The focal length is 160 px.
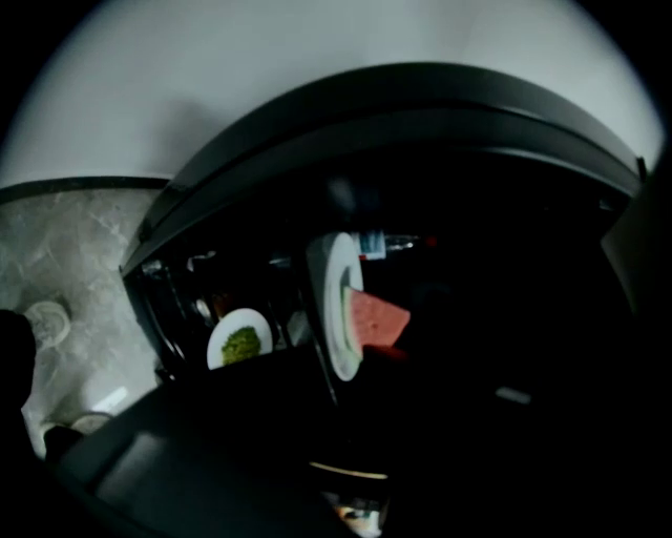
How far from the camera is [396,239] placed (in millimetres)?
299

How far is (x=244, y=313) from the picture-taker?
265 mm

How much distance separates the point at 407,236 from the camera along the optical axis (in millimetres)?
296

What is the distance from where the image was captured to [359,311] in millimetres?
163

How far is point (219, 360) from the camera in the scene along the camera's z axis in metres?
0.198

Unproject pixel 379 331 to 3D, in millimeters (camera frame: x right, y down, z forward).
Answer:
(44, 68, 160)

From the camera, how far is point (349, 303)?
0.533ft

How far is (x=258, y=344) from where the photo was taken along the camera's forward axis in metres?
0.284

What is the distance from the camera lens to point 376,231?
0.293 metres

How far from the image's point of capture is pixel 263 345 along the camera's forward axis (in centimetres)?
29.6
